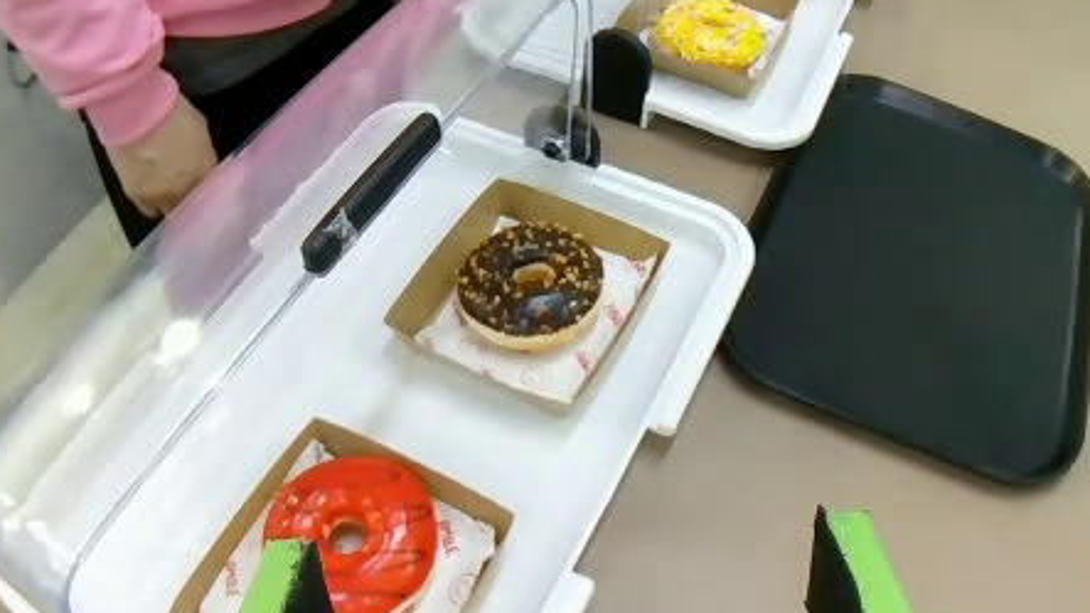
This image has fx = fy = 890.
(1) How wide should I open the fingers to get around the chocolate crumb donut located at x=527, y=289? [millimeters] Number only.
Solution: 90
